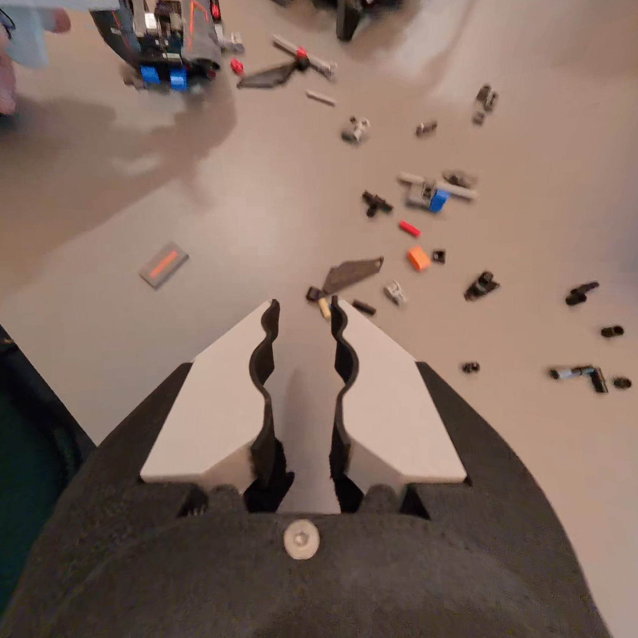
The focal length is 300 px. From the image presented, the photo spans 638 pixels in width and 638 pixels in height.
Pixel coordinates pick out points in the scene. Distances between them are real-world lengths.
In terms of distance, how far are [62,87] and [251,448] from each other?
0.33 m

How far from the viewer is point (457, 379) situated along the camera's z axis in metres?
0.19

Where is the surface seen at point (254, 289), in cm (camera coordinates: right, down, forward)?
(-4.4, -1.9, 20.4)

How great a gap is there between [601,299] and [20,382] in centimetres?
41.4

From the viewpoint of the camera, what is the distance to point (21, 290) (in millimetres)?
197

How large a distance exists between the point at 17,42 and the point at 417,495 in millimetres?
293

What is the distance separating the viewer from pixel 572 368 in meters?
0.19

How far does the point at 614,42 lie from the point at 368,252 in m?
0.28

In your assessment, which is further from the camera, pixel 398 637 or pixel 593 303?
pixel 593 303

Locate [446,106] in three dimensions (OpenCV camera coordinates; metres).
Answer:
(0.098, -0.164, 0.246)

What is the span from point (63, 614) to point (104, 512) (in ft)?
0.05

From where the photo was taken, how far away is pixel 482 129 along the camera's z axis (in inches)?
9.51

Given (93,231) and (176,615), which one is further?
(93,231)

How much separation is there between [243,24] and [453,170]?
214mm

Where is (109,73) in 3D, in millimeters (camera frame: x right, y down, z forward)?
(-169, -196, 243)

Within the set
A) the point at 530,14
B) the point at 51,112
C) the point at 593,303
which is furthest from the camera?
the point at 530,14

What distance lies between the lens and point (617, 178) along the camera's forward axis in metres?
0.23

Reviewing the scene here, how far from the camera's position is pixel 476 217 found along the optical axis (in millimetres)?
223

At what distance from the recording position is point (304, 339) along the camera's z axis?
0.20 m

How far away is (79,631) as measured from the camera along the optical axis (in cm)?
3.7

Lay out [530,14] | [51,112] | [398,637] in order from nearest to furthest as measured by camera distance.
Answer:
[398,637]
[51,112]
[530,14]

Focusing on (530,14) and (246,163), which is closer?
(246,163)

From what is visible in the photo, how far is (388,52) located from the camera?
0.26 m
